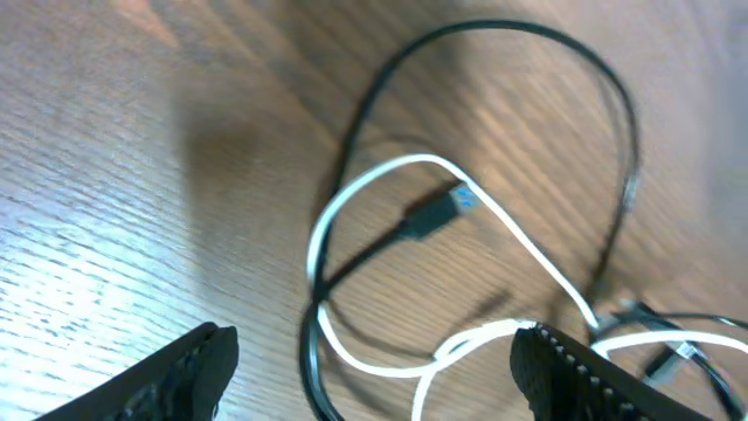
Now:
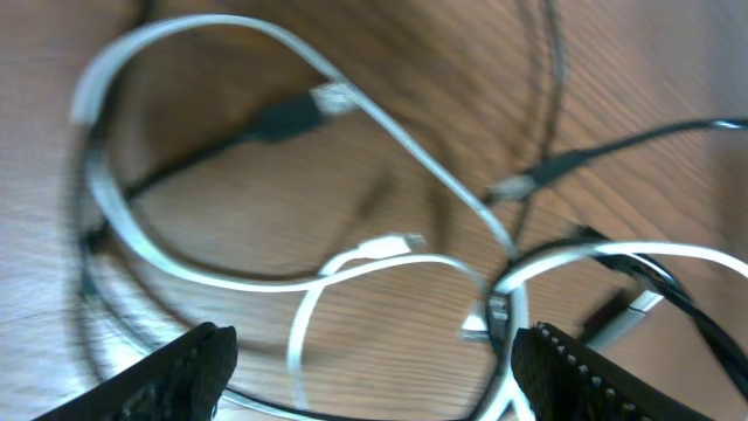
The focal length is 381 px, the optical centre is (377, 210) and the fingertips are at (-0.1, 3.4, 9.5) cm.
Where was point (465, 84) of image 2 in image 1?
[557, 206]
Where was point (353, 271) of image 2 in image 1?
[457, 355]
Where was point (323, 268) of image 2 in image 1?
[437, 350]
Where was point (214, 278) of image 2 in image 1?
[362, 363]
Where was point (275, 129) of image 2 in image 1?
[421, 223]
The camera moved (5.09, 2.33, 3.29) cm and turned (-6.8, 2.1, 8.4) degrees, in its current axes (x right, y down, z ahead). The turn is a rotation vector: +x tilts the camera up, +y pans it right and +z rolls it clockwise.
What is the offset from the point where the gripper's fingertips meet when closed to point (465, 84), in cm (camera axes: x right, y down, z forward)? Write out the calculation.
Match in image 1: (557, 206)
Lens distortion: small
Corrected for the turn = (557, 206) rotated by (6.8, -2.1, -8.4) degrees = (537, 136)
Parallax in x = 537 − 465 = 72 px
Pixels from centre = 537 − 377 = 160 px
Depth = (focal length × move right − pixels from centre × move ahead) ÷ parallax = (381 × 5.09 − 160 × 3.29) ÷ 72 = (1939.29 − 526.4) ÷ 72 = 1412.89 ÷ 72 = 19.6 cm
Right of the camera = (x − centre x) × depth ÷ focal length = (465 − 377) × 19.6 ÷ 381 = 4.5 cm
Down from the camera = (y − centre y) × depth ÷ focal length = (84 − 210) × 19.6 ÷ 381 = -6.5 cm
Offset = (right, down, depth) − fingertips = (4.5, -6.5, 19.6) − (-0.1, 3.4, 9.5) = (4.6, -9.9, 10.1) cm
If I closed now, would that point be between the fingertips? no
